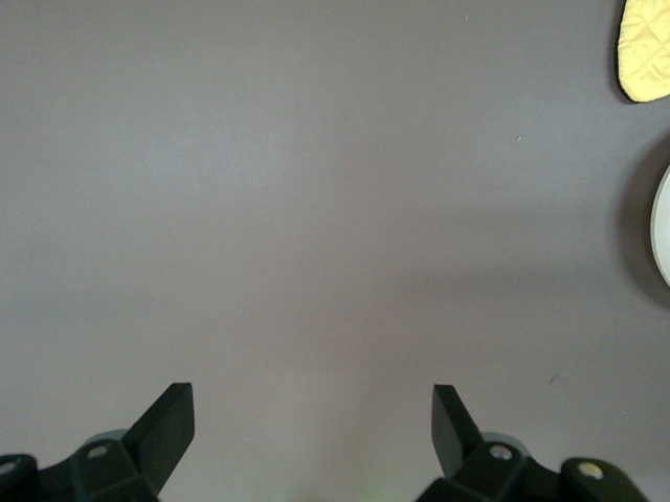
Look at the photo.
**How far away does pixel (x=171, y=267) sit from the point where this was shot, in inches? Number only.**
24.6

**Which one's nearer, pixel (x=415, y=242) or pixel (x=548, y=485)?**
pixel (x=548, y=485)

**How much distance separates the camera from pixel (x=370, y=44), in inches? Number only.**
21.9

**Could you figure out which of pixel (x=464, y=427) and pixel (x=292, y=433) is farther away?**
pixel (x=292, y=433)

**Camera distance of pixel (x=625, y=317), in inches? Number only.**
24.2

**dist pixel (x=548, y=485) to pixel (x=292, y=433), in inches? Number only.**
24.9

